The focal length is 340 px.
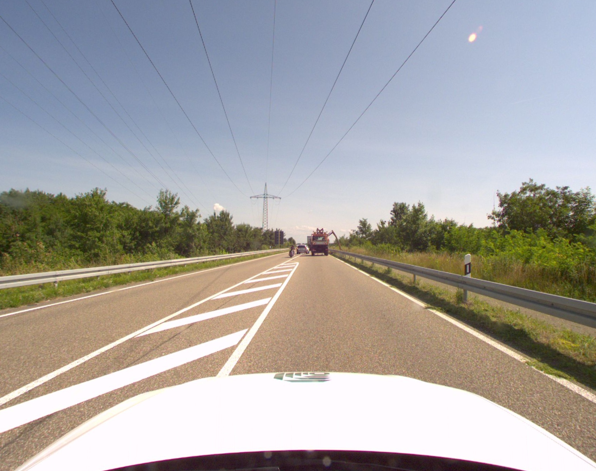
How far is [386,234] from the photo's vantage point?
52.0 m

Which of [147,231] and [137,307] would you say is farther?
[147,231]

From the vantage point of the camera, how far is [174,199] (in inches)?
1142

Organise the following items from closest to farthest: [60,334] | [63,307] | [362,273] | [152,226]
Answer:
1. [60,334]
2. [63,307]
3. [362,273]
4. [152,226]

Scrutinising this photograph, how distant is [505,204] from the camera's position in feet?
89.8

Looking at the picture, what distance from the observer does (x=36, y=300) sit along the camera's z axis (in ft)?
30.1

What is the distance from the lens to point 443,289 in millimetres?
10907

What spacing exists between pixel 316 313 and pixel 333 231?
4440cm

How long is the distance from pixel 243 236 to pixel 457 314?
63.1 m

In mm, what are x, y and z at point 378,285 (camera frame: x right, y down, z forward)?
(2887, 1791, 12316)

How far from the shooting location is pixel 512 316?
21.5 ft

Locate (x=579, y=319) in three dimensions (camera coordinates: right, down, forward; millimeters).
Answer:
(3699, 1098, 4490)

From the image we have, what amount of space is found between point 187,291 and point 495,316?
28.6 ft

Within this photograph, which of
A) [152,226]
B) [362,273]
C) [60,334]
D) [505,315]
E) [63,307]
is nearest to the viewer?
[60,334]

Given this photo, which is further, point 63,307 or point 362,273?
point 362,273

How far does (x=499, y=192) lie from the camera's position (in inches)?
1102

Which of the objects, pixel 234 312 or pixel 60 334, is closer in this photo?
pixel 60 334

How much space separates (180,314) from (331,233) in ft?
147

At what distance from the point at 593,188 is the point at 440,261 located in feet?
41.0

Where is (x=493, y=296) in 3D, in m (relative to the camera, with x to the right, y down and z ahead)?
(3.81, 1.18, 6.68)

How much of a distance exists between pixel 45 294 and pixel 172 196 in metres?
20.3

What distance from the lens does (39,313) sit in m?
7.83

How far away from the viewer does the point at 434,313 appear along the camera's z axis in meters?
7.25
